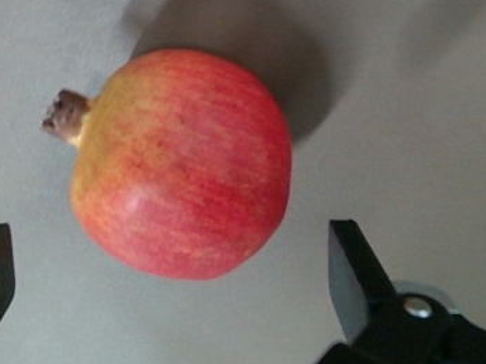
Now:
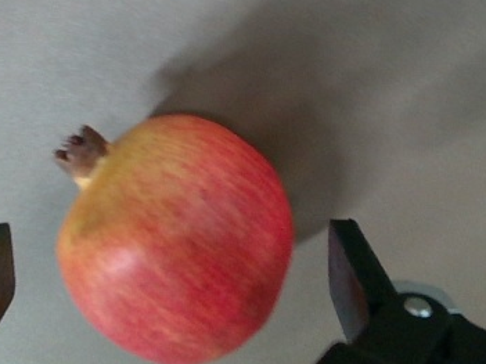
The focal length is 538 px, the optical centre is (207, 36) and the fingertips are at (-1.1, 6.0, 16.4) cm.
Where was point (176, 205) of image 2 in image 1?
[156, 136]
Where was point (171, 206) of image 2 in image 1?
[152, 139]
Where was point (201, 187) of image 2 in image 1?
[177, 113]
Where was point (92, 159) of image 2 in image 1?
[76, 118]
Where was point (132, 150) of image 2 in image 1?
[108, 98]
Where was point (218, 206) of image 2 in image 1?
[198, 126]
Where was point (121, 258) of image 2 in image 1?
[122, 199]
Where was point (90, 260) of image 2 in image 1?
[98, 209]
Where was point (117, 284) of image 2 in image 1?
[127, 223]
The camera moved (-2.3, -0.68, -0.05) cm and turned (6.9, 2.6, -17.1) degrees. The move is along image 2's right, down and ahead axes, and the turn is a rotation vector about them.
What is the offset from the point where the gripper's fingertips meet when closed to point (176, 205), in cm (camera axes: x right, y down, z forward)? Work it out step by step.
Same point in image 1: (156, 136)
Lens distortion: small
Without the rotation = (156, 136) rotated by (-6.9, -2.6, 17.1) degrees = (92, 181)
Shift in x = 92 − 176 = -84 px
Pixels from centre = 92 − 207 = -115 px
Depth = (focal length × move right − pixels from centre × move ahead) ÷ shift = (538 × (-2.3) − (-115) × (-0.05)) ÷ (-84) = (-1237.4 − 5.75) ÷ (-84) = -1243.15 ÷ (-84) = 14.8 cm
Right of the camera = (x − centre x) × depth ÷ focal length = (176 − 207) × 14.8 ÷ 538 = -0.9 cm
Down from the camera = (y − centre y) × depth ÷ focal length = (205 − 36) × 14.8 ÷ 538 = 4.6 cm
Offset = (right, down, depth) − fingertips = (-0.9, 4.6, 14.8) − (-1.1, 6.0, 16.4) = (0.2, -1.4, -1.6) cm
Between the fingers? maybe
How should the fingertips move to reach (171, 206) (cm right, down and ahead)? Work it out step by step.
Same point in image 1: (152, 139)
Lens distortion: small
Without the rotation = (152, 139) rotated by (-6.9, -2.6, 17.1) degrees = (87, 183)
Shift in x = 87 − 171 = -84 px
Pixels from centre = 87 − 207 = -120 px
Depth = (focal length × move right − pixels from centre × move ahead) ÷ shift = (538 × (-2.3) − (-120) × (-0.05)) ÷ (-84) = (-1237.4 − 6) ÷ (-84) = -1243.4 ÷ (-84) = 14.8 cm
Right of the camera = (x − centre x) × depth ÷ focal length = (171 − 207) × 14.8 ÷ 538 = -1.0 cm
Down from the camera = (y − centre y) × depth ÷ focal length = (206 − 36) × 14.8 ÷ 538 = 4.7 cm
Offset = (right, down, depth) − fingertips = (-1.0, 4.7, 14.8) − (-1.1, 6.0, 16.4) = (0.1, -1.3, -1.6) cm
Between the fingers? maybe
